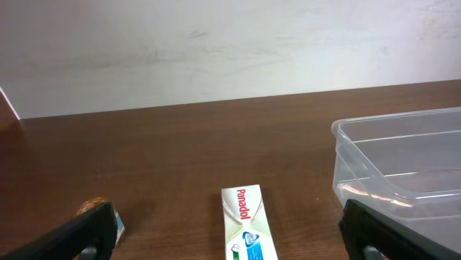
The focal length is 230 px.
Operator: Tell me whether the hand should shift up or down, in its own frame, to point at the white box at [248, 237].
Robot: down
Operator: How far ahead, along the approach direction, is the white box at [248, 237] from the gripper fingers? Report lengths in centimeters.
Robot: 9.5 cm
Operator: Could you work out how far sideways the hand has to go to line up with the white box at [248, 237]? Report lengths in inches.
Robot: right: 0.7 in
